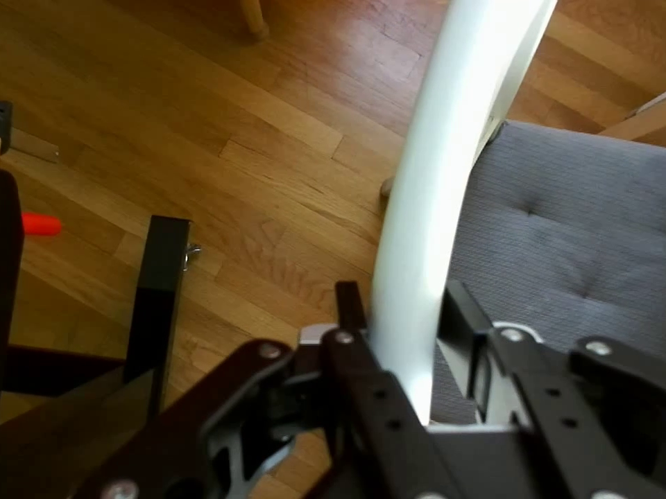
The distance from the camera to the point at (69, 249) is 41.0 in.
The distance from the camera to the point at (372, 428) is 3.4 in.
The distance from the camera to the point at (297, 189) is 42.4 in.
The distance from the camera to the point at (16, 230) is 14.5 in.
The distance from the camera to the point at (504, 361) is 4.5 in.
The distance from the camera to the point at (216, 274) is 41.7 in.
